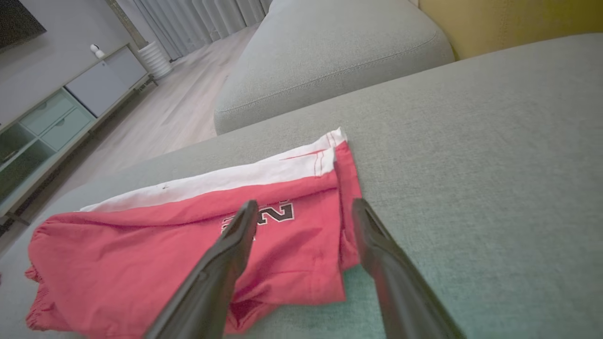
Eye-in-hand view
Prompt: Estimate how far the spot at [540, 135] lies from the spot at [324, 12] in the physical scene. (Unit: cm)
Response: 71.5 cm.

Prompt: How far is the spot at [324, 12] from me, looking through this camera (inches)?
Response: 26.8 in.

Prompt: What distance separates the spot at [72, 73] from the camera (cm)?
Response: 217.8 cm.

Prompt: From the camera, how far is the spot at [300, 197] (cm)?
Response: 18.6 cm.

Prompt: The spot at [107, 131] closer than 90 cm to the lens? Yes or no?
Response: No.

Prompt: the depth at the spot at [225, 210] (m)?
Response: 0.196 m.

